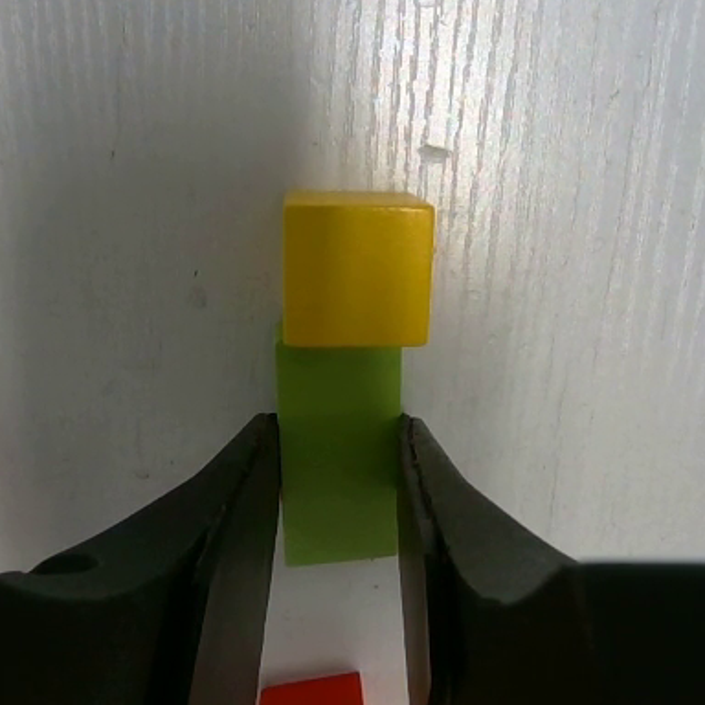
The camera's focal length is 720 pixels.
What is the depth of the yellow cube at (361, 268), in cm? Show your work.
Physical size ~ 2.4 cm
Opposite edges: (285, 268), (430, 268)
Size in the image = 430 - 285 = 145 px
Distance = focal length * physical size / size in the image = 720 * 2.4 / 145 = 11.9 cm
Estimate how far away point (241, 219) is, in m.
0.139
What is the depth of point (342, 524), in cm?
14.8
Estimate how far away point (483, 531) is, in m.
0.089
